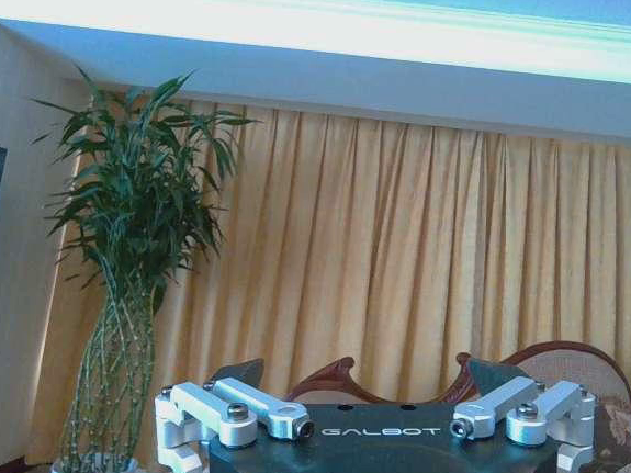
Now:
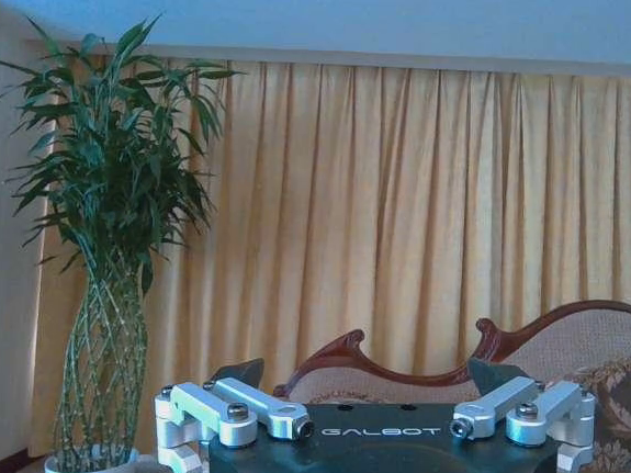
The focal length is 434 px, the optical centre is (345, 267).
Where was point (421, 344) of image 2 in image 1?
[406, 374]
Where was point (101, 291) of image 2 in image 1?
[118, 308]
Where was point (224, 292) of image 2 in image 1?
[225, 316]
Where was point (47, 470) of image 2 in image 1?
[54, 471]
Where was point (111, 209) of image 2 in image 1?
[136, 235]
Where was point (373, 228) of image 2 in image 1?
[367, 265]
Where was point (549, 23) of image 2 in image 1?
[528, 97]
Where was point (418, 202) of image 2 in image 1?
[409, 243]
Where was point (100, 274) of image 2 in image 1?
[118, 293]
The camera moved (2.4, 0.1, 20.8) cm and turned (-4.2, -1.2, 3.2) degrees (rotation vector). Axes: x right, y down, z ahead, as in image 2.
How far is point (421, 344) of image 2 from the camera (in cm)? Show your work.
Match in image 1: (406, 374)
Lens distortion: small
Corrected for the turn = (406, 374) rotated by (4.2, 1.2, -3.2) degrees = (419, 337)
Shift in y = 337 - 344 = -7 px, too small to triangulate
Estimated depth: about 241.9 cm
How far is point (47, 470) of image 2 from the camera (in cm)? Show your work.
Match in image 1: (54, 471)
Lens distortion: small
Corrected for the turn = (54, 471) rotated by (4.2, 1.2, -3.2) degrees = (86, 446)
Shift in x = 86 - 47 = 39 px
Pixels from centre = 86 - 345 = -259 px
Depth = (focal length * move right - pixels from centre * move ahead) / shift = (434 * 2.4 - (-259) * 20.8) / 39 = (1041.6 - (-5387.2)) / 39 = 6428.8 / 39 = 164.8 cm
